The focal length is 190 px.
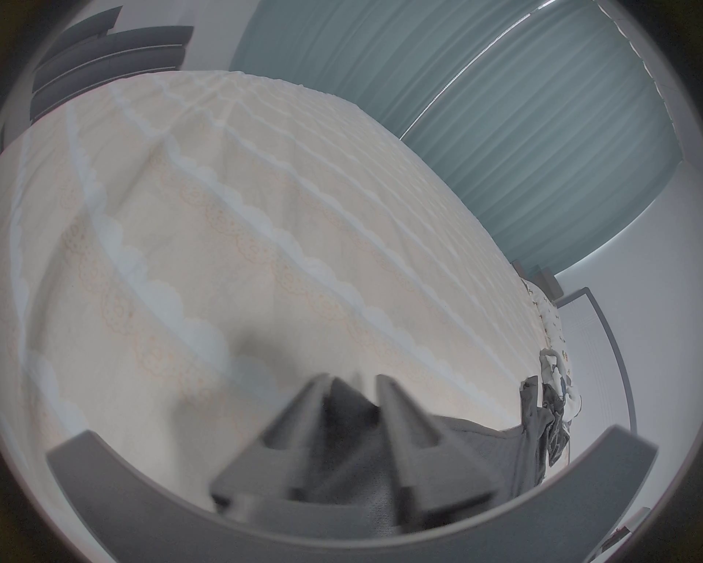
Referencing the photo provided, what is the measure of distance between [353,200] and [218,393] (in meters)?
0.205

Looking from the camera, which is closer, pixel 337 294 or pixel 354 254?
pixel 337 294

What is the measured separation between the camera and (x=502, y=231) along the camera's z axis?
3.980ft

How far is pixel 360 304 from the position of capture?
0.448 ft

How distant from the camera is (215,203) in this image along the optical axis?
10.6 centimetres

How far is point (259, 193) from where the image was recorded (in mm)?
132

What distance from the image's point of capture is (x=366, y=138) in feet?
1.341

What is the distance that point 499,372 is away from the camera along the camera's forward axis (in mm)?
224

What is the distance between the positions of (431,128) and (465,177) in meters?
0.406

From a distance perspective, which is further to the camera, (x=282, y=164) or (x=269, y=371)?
(x=282, y=164)

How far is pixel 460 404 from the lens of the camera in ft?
0.480

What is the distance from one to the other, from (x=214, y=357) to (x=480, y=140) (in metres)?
1.557

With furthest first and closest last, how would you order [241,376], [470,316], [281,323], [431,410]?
[470,316] → [431,410] → [281,323] → [241,376]

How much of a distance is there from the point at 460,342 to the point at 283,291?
0.195m

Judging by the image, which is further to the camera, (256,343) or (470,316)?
(470,316)

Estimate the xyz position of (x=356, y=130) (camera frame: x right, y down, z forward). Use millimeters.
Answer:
(15, -390, 409)

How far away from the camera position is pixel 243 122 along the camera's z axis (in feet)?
0.558

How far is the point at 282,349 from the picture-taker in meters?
0.093

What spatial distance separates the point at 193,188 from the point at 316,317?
125 mm

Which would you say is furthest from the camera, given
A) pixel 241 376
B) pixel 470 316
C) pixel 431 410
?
pixel 470 316

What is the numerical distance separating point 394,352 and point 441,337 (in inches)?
2.83

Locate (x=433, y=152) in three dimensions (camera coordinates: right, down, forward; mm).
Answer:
(562, -877, 1072)

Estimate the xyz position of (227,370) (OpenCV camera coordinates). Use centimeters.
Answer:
(-5.7, 4.1, 7.3)
